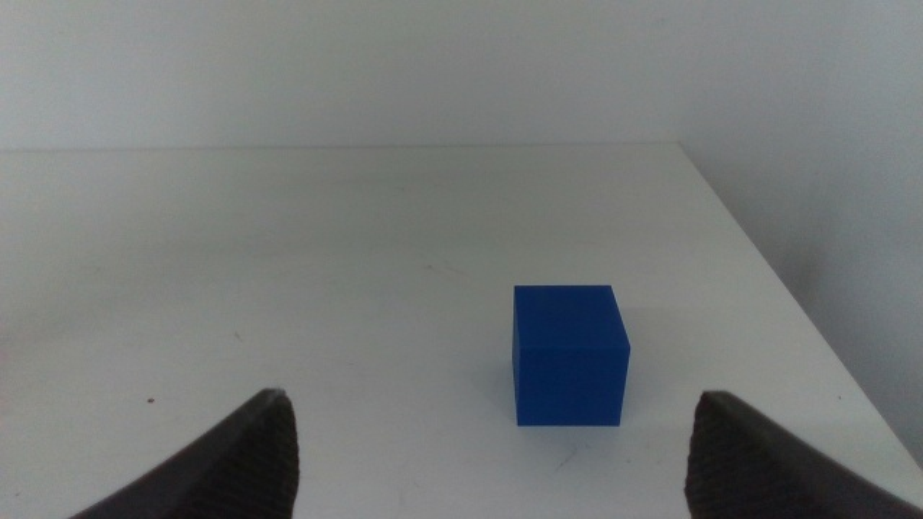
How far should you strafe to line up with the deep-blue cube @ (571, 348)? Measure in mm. Right by 44 mm
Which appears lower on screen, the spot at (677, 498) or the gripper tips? The spot at (677, 498)
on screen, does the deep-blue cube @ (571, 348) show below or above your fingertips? Above
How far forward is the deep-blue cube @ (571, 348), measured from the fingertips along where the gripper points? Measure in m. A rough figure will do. About 0.16 m
